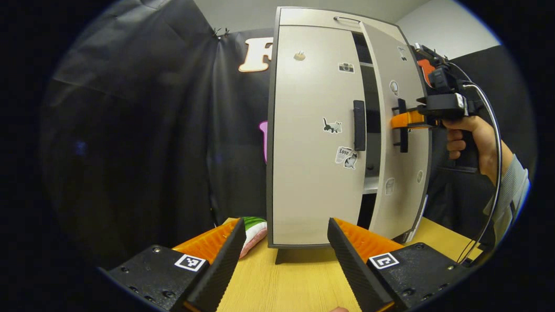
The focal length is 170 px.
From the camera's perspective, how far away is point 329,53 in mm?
386

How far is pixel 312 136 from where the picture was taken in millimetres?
411

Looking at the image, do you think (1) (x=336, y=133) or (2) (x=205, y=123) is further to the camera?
(2) (x=205, y=123)

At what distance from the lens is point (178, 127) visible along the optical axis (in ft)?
1.985

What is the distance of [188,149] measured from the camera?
2.305ft

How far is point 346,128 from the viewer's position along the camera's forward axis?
15.85 inches

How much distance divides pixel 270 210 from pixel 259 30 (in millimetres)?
1140

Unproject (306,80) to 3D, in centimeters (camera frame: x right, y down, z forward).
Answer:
(7.6, -22.7, 39.8)

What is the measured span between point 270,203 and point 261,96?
639mm

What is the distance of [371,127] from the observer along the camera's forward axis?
681mm

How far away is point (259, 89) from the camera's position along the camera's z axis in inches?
32.44

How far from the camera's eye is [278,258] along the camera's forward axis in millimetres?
513

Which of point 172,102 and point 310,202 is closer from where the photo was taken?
point 310,202

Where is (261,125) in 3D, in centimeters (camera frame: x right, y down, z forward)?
(-8.2, -17.8, 83.5)

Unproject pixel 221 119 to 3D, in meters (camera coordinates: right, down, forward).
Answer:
(-0.304, -0.219, 0.853)

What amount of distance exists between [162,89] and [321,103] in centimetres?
54.8

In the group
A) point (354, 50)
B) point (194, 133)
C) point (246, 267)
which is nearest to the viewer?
point (354, 50)

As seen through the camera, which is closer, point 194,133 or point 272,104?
point 272,104

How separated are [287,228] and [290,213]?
59 millimetres

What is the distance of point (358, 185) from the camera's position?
416mm

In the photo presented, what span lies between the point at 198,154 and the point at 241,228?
76.0cm

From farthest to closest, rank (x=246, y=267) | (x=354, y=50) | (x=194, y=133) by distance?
(x=194, y=133)
(x=246, y=267)
(x=354, y=50)

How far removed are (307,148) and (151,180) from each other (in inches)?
20.95
